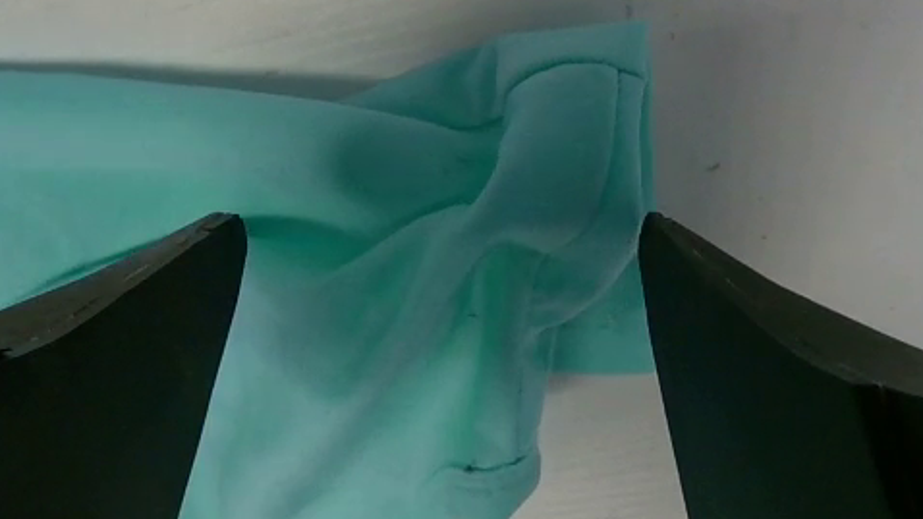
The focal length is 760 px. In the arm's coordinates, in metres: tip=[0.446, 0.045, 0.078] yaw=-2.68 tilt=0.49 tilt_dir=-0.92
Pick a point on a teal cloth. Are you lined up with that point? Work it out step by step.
Teal cloth: at (443, 218)
Where the gripper would land: (468, 136)
Gap right in the picture ≈ -0.005 m
Gap up in the picture ≈ -0.020 m
Picture right, in the arm's axes = (cos(yaw), sin(yaw)) = (cos(-2.68), sin(-2.68)) = (-0.895, -0.445)
Picture up, in the arm's axes = (-sin(yaw), cos(yaw)) = (0.445, -0.895)
Move = gap right × picture right + gap up × picture up = -0.005 × (-0.895, -0.445) + (-0.020) × (0.445, -0.895) = (-0.004, 0.020) m
Target = tip + move = (0.446, 0.045) + (-0.004, 0.020) = (0.442, 0.065) m
Length of the move = √((-0.004)² + 0.020²) = 0.02040 m
Lined up (within 0.02 m)? 0.02040 ≥ 0.02, so no
